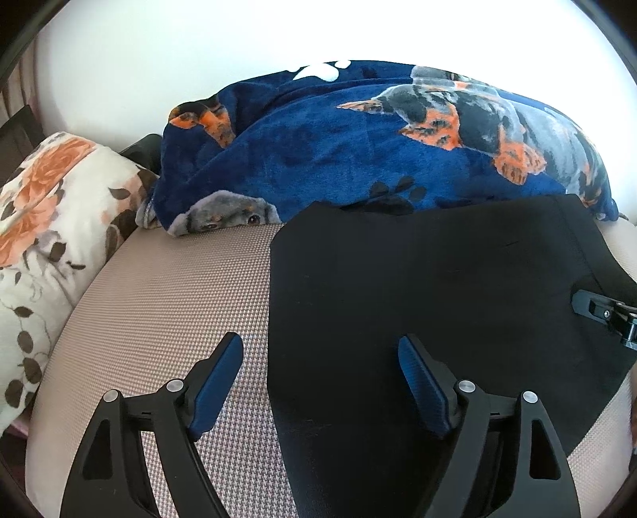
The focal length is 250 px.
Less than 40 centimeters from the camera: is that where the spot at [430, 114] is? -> yes
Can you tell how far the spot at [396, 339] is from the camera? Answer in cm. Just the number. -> 12
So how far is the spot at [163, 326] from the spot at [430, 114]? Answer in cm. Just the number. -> 30
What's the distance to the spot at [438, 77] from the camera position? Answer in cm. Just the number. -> 23
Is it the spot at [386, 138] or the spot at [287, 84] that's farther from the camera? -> spot at [287, 84]
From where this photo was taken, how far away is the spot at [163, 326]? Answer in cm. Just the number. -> 16
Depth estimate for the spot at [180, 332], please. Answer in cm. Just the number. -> 16
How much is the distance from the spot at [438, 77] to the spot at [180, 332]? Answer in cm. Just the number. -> 42
